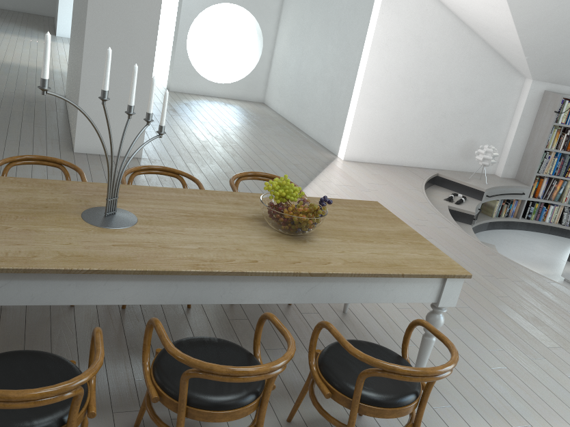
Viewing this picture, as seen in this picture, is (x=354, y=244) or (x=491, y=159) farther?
(x=491, y=159)

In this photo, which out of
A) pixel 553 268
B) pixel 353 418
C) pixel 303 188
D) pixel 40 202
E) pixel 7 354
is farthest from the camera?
pixel 553 268

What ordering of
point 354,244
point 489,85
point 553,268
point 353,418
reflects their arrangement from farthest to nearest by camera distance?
point 489,85 > point 553,268 > point 354,244 > point 353,418

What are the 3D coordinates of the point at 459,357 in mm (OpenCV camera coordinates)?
(1119, 923, 3953)

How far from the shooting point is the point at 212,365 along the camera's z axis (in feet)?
6.90

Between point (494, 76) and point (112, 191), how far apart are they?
7.05m

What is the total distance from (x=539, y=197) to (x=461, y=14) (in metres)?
3.10

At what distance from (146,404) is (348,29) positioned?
6795 mm

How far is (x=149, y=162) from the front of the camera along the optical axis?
252 inches

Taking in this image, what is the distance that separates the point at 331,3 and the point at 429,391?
7195mm

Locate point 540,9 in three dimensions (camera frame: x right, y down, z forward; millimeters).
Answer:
(2802, -2231, 6629)

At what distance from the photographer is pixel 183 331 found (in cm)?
358

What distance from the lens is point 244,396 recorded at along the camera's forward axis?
2.37 meters

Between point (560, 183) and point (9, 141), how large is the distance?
7.52 meters

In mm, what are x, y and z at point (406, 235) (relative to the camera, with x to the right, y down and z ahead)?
(702, 125, 3518)

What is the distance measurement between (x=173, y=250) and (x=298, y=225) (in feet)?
2.12

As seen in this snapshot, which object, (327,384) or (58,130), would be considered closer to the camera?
(327,384)

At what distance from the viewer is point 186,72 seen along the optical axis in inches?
407

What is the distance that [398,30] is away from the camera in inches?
304

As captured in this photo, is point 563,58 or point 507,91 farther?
point 507,91

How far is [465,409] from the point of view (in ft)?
11.3

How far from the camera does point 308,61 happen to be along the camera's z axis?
9356mm

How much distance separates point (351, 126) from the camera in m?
8.03
